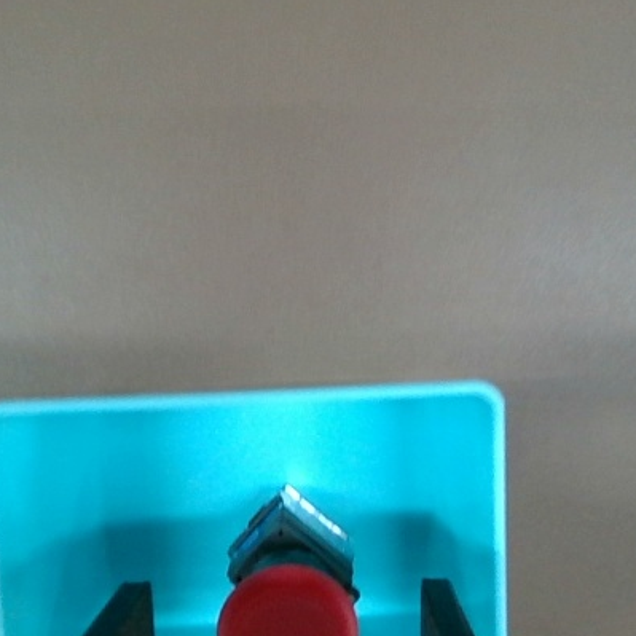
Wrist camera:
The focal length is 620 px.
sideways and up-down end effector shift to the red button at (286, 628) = 0.0 centimetres to the left, then 0.5 centimetres down
